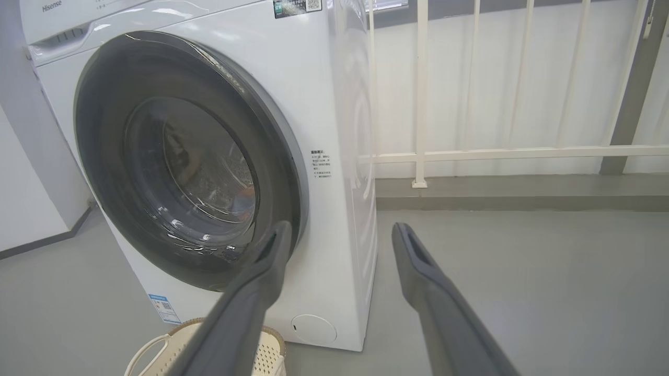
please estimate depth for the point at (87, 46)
From where the picture was taken, the point at (87, 46) is about 0.416 metres away.

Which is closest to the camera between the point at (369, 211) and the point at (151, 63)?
Of the point at (369, 211) and the point at (151, 63), the lower depth value goes to the point at (151, 63).

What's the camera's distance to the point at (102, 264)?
The estimated depth of the point at (102, 264) from the camera is 1.060 metres.

